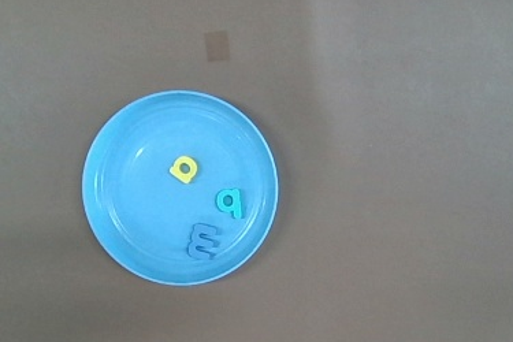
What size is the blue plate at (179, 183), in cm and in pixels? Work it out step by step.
Physical size ≈ 19.7 cm
Edges: (111, 118), (249, 257)
Apparent size = √((249 − 111)² + (257 − 118)²) = 196 px
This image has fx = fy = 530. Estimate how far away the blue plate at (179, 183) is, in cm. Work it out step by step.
Depth = focal length × physical size / apparent size = 530 × 19.7 / 196 = 53.3 cm
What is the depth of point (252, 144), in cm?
54.3
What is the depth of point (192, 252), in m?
0.56
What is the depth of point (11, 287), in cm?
57.0
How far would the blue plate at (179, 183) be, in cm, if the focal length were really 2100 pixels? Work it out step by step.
Depth = focal length × physical size / apparent size = 2100 × 19.7 / 196 = 211.1 cm
